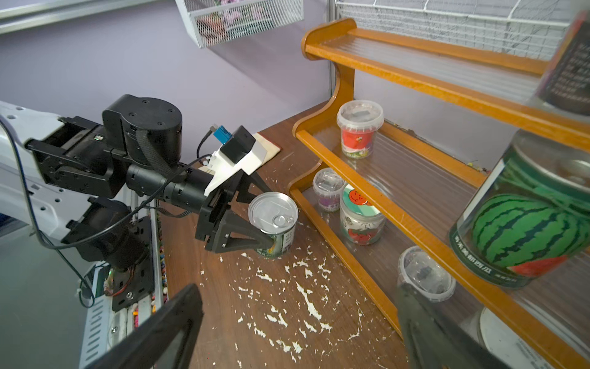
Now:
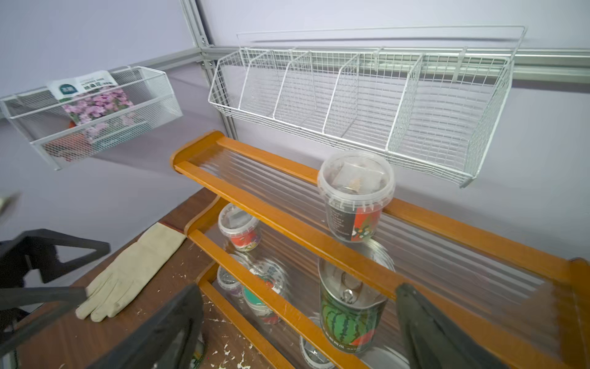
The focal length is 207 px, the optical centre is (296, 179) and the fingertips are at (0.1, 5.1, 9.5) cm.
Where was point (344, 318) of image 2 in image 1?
[543, 218]
